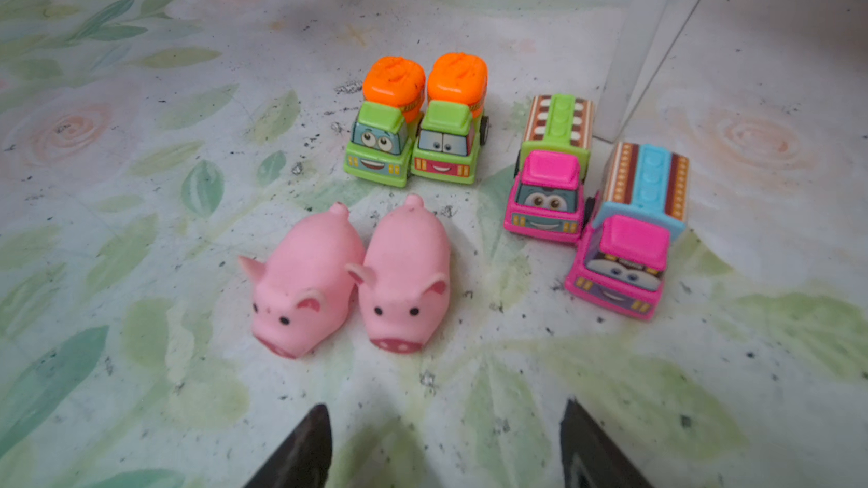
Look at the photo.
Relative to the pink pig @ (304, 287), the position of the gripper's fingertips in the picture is lower.
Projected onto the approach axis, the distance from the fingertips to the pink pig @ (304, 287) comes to 2.8 cm.
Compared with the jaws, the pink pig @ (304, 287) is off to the left.
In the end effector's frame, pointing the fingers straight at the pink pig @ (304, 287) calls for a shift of 4.3 cm left and 2.2 cm up.
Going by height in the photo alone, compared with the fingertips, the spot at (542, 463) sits lower.
